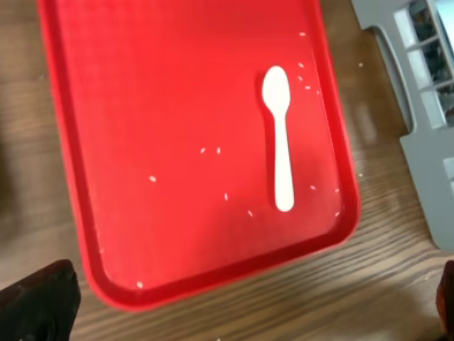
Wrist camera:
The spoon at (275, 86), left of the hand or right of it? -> Right.
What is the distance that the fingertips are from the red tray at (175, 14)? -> 35.5 centimeters.
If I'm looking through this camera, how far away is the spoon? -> 41.7 centimeters.
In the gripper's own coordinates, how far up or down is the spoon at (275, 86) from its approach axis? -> 5.1 centimeters down.
